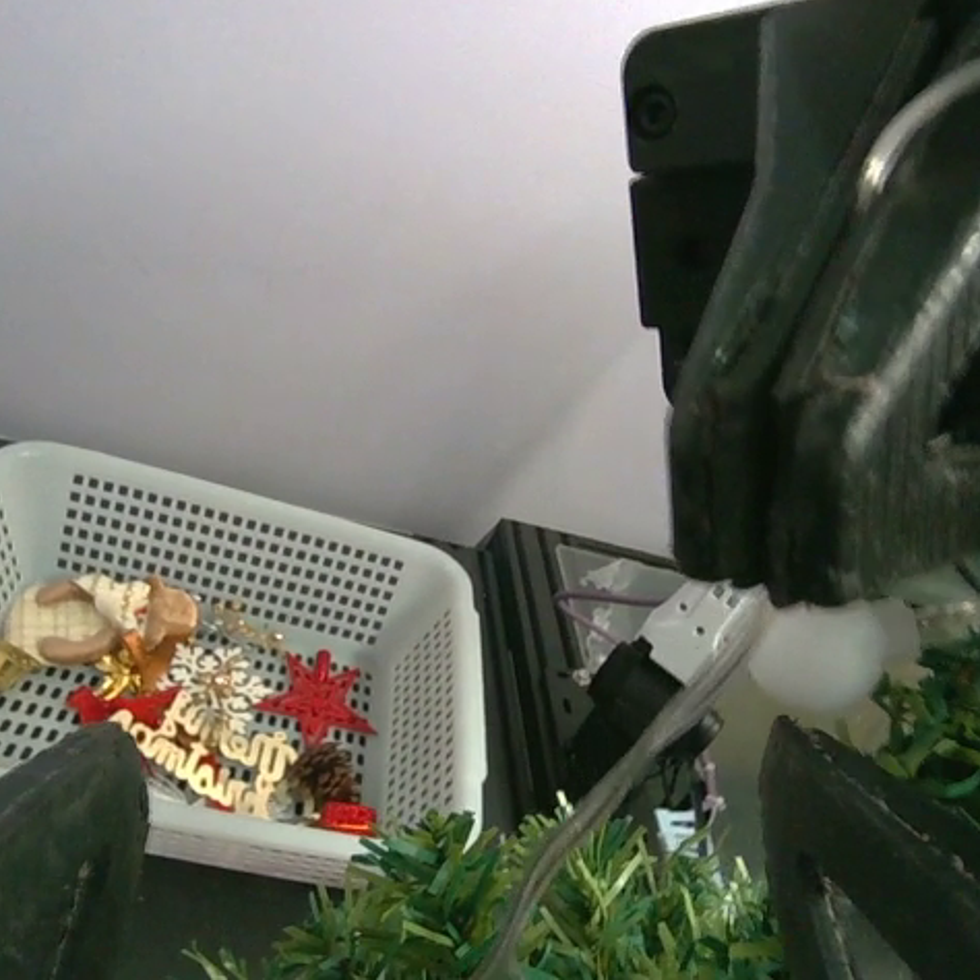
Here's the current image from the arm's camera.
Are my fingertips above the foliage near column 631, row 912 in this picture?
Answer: Yes
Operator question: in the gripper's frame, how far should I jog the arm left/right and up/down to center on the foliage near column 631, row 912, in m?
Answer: Right 0.041 meters, down 0.105 meters
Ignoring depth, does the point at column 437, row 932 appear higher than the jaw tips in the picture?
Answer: No
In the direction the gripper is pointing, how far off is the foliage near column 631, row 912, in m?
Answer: Around 0.060 meters
